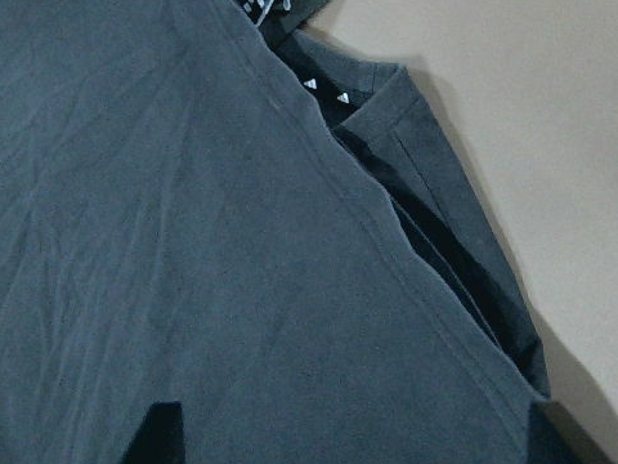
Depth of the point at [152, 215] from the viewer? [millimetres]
About 329 millimetres.
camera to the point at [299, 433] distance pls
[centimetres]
About 28 centimetres.
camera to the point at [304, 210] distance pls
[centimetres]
About 29 centimetres.
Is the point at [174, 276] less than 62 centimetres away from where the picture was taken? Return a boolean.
True
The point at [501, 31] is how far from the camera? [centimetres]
About 25 centimetres.
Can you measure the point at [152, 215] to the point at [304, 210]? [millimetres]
About 95 millimetres.
